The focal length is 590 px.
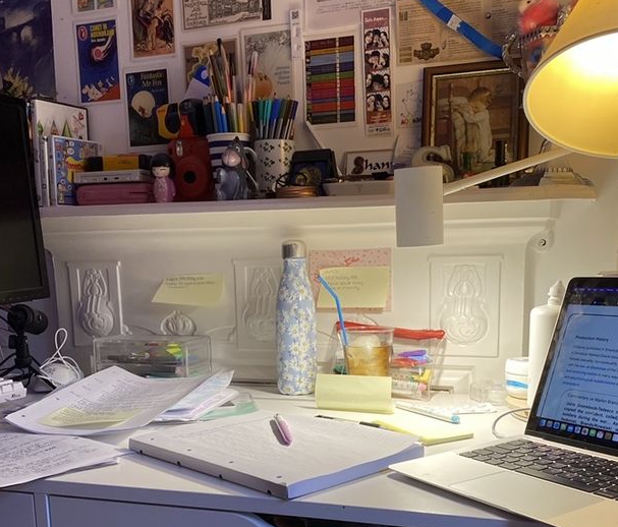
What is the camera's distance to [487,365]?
3.62 feet

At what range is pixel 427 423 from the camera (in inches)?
35.3

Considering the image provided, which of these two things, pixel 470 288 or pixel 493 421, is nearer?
pixel 493 421

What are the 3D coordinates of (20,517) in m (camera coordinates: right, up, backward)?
(-0.36, -0.32, -0.73)

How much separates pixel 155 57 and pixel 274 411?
80 cm

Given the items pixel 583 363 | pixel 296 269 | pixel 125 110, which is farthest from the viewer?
pixel 125 110

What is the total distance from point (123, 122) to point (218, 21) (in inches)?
11.7

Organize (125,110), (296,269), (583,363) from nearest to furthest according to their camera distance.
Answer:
(583,363), (296,269), (125,110)

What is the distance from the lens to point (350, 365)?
106 cm

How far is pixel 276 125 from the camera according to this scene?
44.7 inches

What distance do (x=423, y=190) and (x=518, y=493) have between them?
16.5 inches

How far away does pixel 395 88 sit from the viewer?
1.14m

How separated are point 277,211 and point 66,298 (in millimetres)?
578

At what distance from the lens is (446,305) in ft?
3.67

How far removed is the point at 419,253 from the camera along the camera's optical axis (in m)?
1.13

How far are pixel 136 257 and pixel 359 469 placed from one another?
2.53 feet

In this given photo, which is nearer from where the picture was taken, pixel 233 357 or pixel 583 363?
pixel 583 363

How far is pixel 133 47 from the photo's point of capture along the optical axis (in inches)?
50.8

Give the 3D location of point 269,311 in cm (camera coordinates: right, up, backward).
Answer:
(-8, -10, -121)

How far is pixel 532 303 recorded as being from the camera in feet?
3.56

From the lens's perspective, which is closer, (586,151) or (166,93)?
(586,151)

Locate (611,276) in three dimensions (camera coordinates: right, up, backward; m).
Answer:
(0.41, -0.02, -0.81)

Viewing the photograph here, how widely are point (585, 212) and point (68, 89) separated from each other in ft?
3.63
